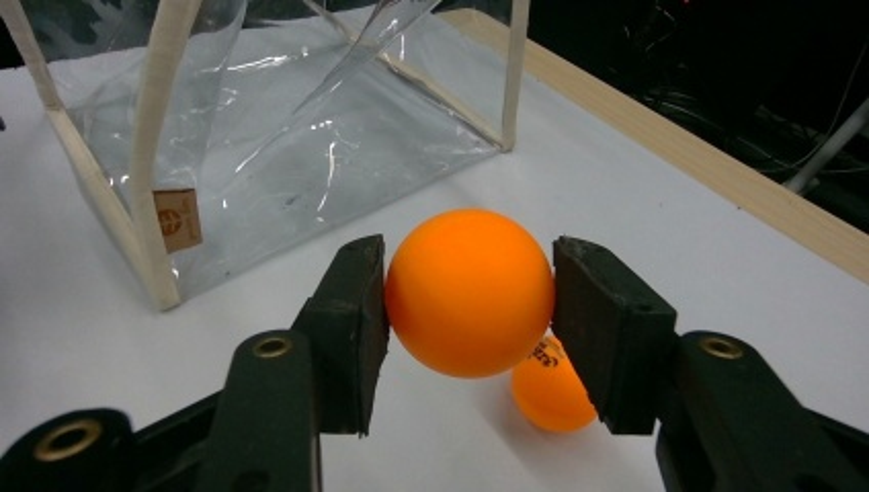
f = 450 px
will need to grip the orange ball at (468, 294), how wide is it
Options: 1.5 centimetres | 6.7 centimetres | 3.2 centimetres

3.2 centimetres

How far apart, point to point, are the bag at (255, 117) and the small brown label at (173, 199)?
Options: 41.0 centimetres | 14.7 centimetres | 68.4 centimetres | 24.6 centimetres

14.7 centimetres

